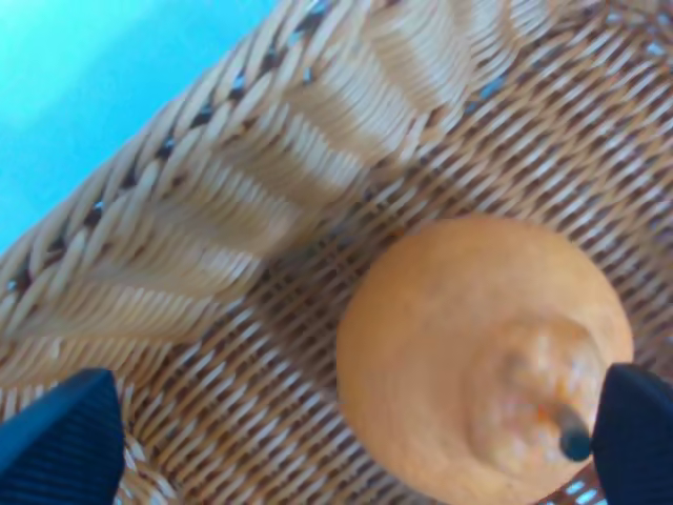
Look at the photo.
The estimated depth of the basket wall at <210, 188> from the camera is 15 centimetres.
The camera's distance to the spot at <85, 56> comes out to 23 centimetres.
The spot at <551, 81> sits 21 centimetres from the camera.
